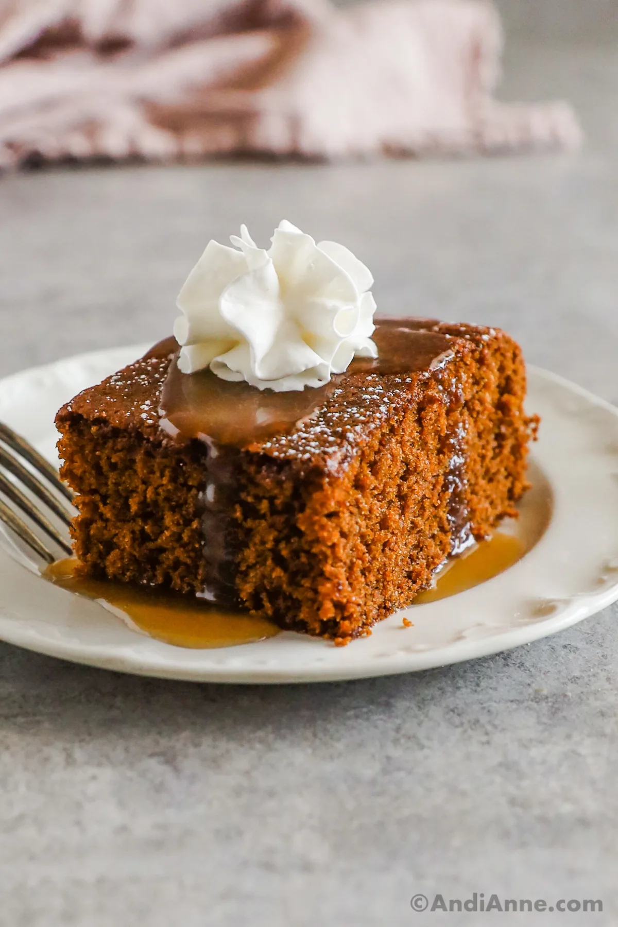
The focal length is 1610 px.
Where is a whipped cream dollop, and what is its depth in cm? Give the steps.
Pixel: (276, 311)
Endpoints: (176, 319), (374, 304)
Size in pixels = √((374 - 176)² + (319 - 304)²) = 199 px
Actual size ≈ 4.2 cm
Depth = focal length · actual size / size in pixels = 1610 · 4.2 / 199 = 34.0 cm
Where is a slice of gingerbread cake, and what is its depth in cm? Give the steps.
Pixel: (297, 453)
Endpoints: (68, 479), (534, 424)
Size in pixels = √((534 - 68)² + (479 - 424)²) = 469 px
Actual size ≈ 9.6 cm
Depth = focal length · actual size / size in pixels = 1610 · 9.6 / 469 = 33.0 cm
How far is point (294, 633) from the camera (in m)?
0.314
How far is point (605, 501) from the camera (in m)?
0.349
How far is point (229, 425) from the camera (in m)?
0.315
